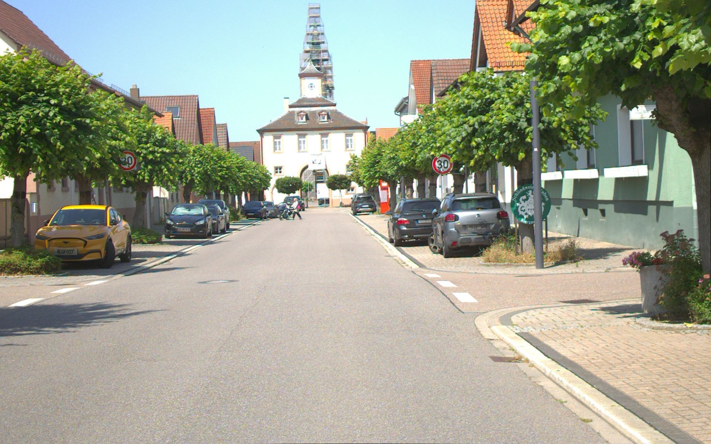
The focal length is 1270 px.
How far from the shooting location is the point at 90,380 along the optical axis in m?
11.0

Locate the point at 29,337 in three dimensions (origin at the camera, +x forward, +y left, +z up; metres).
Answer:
(14.89, 3.80, -1.40)

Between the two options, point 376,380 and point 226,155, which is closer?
point 376,380

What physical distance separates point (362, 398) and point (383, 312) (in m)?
7.14

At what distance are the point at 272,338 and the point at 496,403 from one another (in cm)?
475

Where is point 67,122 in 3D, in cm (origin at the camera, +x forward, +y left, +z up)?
(2775, 625, 206)

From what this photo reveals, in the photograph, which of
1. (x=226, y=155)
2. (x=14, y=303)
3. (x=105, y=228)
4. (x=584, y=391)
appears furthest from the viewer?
(x=226, y=155)

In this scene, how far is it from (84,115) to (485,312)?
1477 cm

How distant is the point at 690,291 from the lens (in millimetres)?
14394

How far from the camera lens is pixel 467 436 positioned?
8.26m

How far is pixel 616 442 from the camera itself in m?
8.28

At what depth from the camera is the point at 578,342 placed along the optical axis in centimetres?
1341

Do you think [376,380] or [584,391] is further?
[376,380]

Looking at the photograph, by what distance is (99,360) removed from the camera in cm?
1243

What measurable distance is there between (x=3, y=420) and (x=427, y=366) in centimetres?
420

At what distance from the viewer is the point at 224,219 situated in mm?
58777

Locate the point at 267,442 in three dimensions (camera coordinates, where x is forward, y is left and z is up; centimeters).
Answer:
(796, 54, -141)

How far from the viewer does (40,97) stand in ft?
90.7

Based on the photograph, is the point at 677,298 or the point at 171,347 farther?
the point at 677,298

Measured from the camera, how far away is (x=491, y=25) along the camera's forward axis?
57561mm

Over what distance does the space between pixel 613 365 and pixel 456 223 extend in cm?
2068

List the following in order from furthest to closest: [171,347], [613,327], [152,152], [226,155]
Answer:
[226,155] > [152,152] > [613,327] > [171,347]

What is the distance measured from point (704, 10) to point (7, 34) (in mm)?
40278
